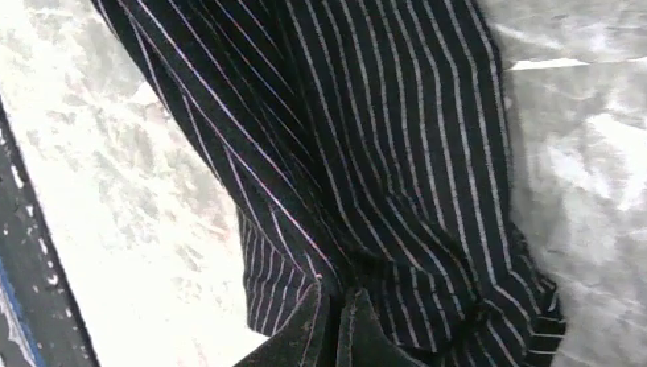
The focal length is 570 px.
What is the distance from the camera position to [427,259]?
0.168m

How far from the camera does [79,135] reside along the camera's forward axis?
27.2 cm

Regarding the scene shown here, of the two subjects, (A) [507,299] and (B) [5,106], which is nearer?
(A) [507,299]

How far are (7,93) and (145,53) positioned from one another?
149 millimetres

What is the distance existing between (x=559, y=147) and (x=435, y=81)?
0.037 m

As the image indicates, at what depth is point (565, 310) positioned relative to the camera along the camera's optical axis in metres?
0.162

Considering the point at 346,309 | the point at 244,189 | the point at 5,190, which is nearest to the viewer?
the point at 346,309

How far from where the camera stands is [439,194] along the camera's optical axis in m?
0.163

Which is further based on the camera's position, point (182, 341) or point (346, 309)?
point (182, 341)

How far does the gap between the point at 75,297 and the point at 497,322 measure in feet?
0.845

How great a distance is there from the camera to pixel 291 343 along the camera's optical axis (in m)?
0.100

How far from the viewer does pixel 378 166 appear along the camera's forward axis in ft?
0.573

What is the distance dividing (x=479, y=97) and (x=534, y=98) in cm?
1.4

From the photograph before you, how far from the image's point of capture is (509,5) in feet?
0.474

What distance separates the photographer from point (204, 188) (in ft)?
0.771

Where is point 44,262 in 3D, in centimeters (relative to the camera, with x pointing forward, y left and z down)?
(33.6, 16.0, 4.6)

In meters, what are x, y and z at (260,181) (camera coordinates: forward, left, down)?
(0.178, 0.019, 0.000)

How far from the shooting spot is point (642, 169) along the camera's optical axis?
0.138 m

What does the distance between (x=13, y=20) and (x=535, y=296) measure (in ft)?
0.821

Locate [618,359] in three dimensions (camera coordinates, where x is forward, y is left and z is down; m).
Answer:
(0.157, -0.085, 0.051)

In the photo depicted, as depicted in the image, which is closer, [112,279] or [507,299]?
[507,299]

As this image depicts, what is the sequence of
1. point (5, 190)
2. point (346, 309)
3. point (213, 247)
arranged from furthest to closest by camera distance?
point (5, 190) > point (213, 247) > point (346, 309)

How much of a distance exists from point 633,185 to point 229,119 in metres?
0.115
